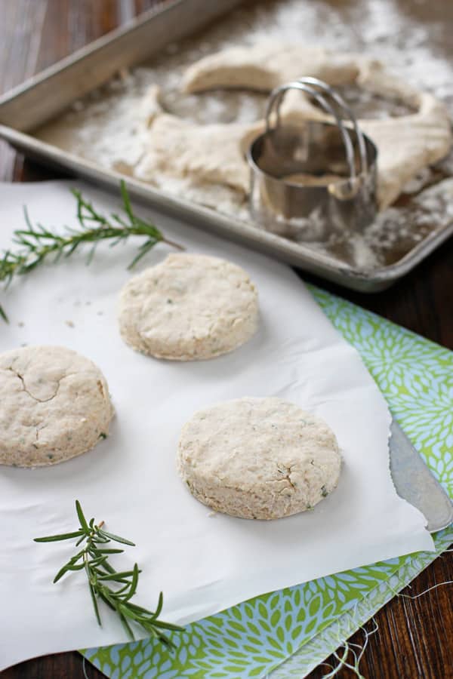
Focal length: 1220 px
How much distance separates the camera from the unbaked biscuit dough round near 257,458 in mm? Reply in plain English. Seen from the camera, the unbaked biscuit dough round near 257,458 lies at a depth of 513 millimeters.
I want the depth gap: how far behind the rosemary sprig near 110,577 is point 248,333 in mm? Reply in plain English. Point 248,333 is farther from the camera than the rosemary sprig near 110,577 by 99 millimeters.
Calculate the distance from the biscuit cutter handle near 331,109 to point 205,220. In mm, please. Reply in plain English. The segment joining the biscuit cutter handle near 331,109 and point 205,220 has a length of 86 millimeters.
what depth is the biscuit cutter handle near 331,109 at
In mm, please. Reply in plain English. The image puts the biscuit cutter handle near 331,109 at a depth of 625 millimeters.
is the metal biscuit cutter closer than 290 millimeters to the camera No
Let me know whether point 161,176 is farther from the camera than 500 millimeters. Yes
